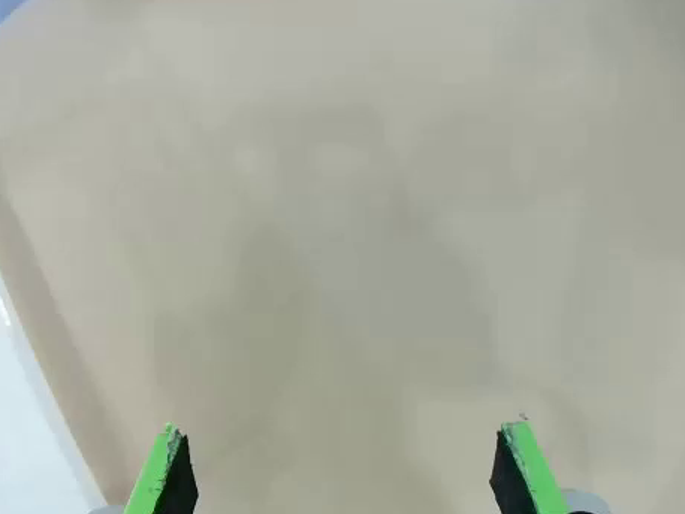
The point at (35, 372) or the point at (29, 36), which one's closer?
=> point at (35, 372)
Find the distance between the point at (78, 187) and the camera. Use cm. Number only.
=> 28
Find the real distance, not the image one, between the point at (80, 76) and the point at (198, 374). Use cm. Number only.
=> 19
